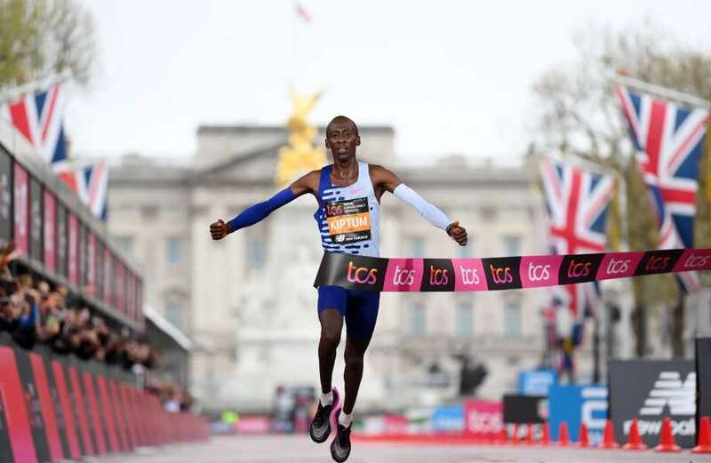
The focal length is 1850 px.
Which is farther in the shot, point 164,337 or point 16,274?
point 164,337

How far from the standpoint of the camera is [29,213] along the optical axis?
28688 millimetres

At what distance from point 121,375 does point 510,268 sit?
22.4 meters

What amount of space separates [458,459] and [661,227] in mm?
20531

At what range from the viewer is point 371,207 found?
13.5 meters

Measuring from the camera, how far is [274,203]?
44.1ft

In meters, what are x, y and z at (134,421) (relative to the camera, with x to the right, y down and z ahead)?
(-3.67, 3.16, 30.69)

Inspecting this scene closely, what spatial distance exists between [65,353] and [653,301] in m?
45.1

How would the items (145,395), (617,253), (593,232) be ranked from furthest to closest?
1. (593,232)
2. (145,395)
3. (617,253)

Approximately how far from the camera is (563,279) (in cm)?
1379

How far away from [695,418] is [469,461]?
6.68 m

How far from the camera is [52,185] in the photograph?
104 ft

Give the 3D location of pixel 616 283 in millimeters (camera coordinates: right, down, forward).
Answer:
(9329, 1875, 66062)

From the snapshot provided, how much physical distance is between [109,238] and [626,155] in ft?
76.6

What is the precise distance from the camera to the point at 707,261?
14227 millimetres

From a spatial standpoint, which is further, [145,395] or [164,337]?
[164,337]

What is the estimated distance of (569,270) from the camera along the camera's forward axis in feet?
45.3

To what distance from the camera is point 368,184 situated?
44.3 feet

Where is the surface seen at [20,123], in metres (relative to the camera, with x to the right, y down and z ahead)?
(-6.95, -2.25, 38.34)

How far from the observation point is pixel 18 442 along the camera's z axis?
55.7ft

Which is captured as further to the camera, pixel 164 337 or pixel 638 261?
pixel 164 337

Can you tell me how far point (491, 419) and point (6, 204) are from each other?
75.7ft

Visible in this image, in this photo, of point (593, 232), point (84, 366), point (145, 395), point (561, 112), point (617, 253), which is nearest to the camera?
point (617, 253)
